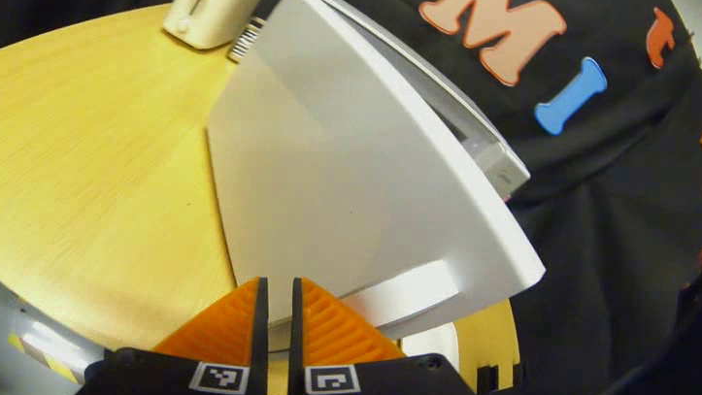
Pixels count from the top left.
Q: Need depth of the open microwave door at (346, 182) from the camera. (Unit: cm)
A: The range from the camera to the open microwave door at (346, 182) is 19.1cm.
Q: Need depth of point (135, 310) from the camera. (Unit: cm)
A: The range from the camera to point (135, 310) is 20.0cm.
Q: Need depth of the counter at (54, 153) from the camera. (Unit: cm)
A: The range from the camera to the counter at (54, 153) is 20.2cm.
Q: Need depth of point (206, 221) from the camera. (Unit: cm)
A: The range from the camera to point (206, 221) is 30.9cm.
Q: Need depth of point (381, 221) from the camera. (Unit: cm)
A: The range from the camera to point (381, 221) is 17.1cm.
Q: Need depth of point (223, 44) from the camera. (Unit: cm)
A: The range from the camera to point (223, 44) is 58.1cm.
